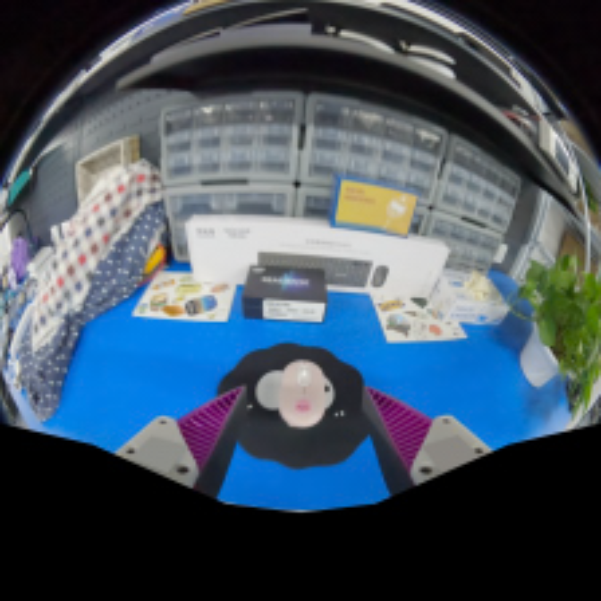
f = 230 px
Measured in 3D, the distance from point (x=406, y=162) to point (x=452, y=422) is 457 mm.
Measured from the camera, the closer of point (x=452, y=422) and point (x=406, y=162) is point (x=452, y=422).
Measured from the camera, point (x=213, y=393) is 300 mm away.
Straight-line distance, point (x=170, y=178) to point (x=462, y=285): 682 mm.
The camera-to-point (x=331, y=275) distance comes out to 472 mm.
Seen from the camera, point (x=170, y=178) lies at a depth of 388 mm.
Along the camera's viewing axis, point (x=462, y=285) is 441 mm out.
